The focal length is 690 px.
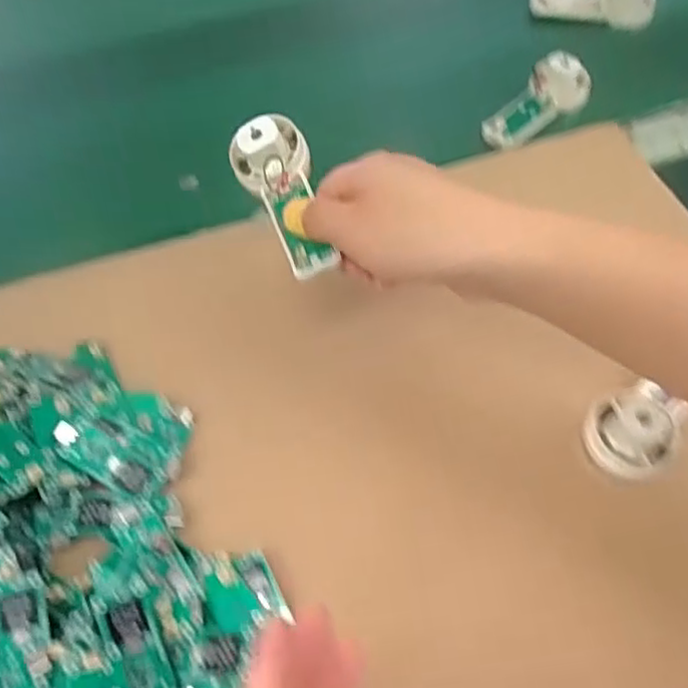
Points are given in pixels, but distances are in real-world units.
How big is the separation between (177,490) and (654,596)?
8.65 inches

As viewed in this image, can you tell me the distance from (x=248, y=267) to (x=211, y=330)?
0.06m

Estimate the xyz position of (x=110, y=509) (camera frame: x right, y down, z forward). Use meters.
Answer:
(-0.106, 0.075, 0.312)

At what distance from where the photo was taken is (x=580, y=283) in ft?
0.90

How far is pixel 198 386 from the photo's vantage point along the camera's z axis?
36.0 centimetres

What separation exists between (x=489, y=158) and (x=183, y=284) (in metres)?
0.21

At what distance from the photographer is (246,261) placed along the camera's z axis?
429 mm

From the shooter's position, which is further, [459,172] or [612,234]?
[459,172]

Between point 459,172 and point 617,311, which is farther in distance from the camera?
point 459,172

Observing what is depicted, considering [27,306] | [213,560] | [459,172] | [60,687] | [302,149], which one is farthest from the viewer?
[459,172]

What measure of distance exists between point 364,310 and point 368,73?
0.81 meters

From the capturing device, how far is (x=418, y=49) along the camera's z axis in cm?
109.1

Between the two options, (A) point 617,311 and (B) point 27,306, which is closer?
(A) point 617,311

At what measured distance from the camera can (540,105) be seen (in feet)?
1.56

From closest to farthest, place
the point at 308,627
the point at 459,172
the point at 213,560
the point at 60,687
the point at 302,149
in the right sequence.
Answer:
the point at 308,627 → the point at 60,687 → the point at 213,560 → the point at 302,149 → the point at 459,172

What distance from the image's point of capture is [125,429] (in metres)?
0.33

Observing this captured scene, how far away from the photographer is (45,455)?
0.31 meters

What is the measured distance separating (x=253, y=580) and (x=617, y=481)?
6.84 inches

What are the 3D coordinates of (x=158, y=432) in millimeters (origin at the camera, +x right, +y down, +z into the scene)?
(-90, 43, 333)

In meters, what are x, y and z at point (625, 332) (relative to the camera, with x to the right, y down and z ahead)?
(0.111, -0.005, 0.271)

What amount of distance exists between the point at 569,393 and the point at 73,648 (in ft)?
0.83

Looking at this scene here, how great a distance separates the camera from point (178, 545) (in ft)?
1.00

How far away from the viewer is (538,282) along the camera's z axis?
0.916 feet
